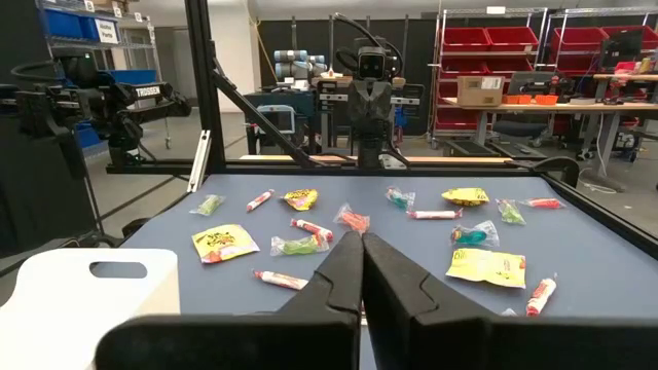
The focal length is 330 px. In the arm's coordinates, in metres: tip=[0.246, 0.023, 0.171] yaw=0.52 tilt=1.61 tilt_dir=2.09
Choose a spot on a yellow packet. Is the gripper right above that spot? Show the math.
Yellow packet: pixel (497, 267)
Going straight down, the gripper lands: below the image
Error right in the image ≈ 0.181 m
Error up in the image ≈ 0.249 m
Image right, in the arm's axes = (cos(yaw), sin(yaw)) = (cos(0.52), sin(0.52)) = (0.868, 0.497)
Image up, in the arm's axes = (-sin(yaw), cos(yaw)) = (-0.497, 0.868)
Move = error right * image right + error up * image up = 0.181 * (0.868, 0.497) + 0.249 * (-0.497, 0.868) = (0.033, 0.306) m
Target = tip + move = (0.246, 0.023) + (0.033, 0.306) = (0.279, 0.329) m
Distance to move = sqrt(0.033^2 + 0.306^2) = 0.308 m
Lined up (within 0.02 m)? 0.308 >= 0.02, so no
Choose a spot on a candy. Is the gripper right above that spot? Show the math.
Candy: pixel (302, 224)
Going straight down, the gripper lands: below the image
Error right in the image ≈ -0.061 m
Error up in the image ≈ 0.374 m
Image right, in the arm's axes = (cos(yaw), sin(yaw)) = (cos(0.52), sin(0.52)) = (0.868, 0.497)
Image up, in the arm's axes = (-sin(yaw), cos(yaw)) = (-0.497, 0.868)
Move = error right * image right + error up * image up = -0.061 * (0.868, 0.497) + 0.374 * (-0.497, 0.868) = (-0.239, 0.294) m
Target = tip + move = (0.246, 0.023) + (-0.239, 0.294) = (0.007, 0.317) m
Distance to move = sqrt((-0.239)^2 + 0.294^2) = 0.379 m
Lined up (within 0.02 m)? 0.379 >= 0.02, so no
